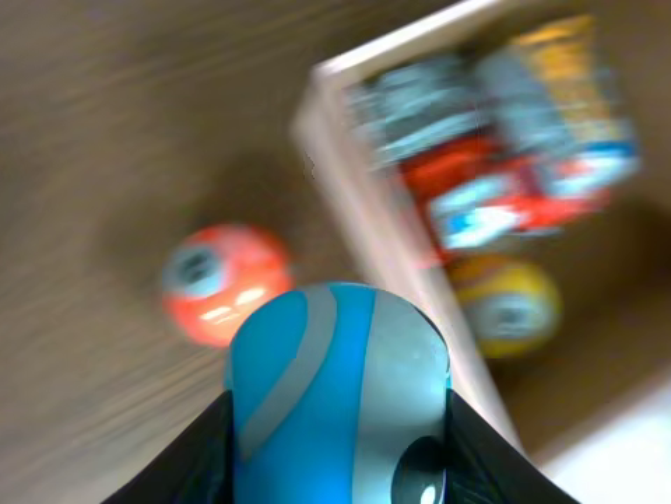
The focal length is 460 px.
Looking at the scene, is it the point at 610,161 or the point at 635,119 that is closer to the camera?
the point at 610,161

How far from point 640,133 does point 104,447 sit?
1.188 ft

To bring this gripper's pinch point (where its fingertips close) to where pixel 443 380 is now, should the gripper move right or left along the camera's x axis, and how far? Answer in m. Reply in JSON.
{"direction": "right", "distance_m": 0.020}

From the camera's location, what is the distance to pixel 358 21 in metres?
0.27

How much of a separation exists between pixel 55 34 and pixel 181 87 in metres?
0.07

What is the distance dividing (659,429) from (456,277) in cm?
20.8

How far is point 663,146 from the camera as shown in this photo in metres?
0.26

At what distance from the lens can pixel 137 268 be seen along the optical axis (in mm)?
252

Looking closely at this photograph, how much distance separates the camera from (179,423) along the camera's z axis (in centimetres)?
25.8

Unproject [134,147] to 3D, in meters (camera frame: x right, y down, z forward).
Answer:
(-0.110, -0.057, 0.250)

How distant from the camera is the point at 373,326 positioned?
0.08 m

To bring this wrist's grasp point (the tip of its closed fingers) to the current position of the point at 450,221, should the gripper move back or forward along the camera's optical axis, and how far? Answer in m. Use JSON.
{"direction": "forward", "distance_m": 0.097}

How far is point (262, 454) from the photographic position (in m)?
0.08

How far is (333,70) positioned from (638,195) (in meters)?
0.24

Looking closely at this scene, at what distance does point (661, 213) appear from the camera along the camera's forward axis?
282 millimetres

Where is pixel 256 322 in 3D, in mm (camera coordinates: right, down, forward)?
(-15, 14, 89)

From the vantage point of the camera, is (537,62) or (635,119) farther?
(635,119)

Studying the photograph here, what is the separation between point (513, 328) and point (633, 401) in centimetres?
5.9

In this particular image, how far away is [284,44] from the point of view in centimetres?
26.0

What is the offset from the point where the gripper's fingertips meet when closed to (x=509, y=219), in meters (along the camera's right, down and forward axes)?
(0.075, -0.048, 0.101)

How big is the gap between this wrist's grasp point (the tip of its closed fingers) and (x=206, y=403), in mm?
189

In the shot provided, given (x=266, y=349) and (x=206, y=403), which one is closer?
(x=266, y=349)

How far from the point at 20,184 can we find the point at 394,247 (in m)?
0.20

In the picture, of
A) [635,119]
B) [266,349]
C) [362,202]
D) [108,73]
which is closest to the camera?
[266,349]

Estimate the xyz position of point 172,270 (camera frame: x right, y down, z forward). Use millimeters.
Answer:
(-74, 9, 209)

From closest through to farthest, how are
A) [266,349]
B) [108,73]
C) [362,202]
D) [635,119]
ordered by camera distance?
[266,349] < [362,202] < [108,73] < [635,119]

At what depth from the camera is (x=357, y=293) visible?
0.296 feet
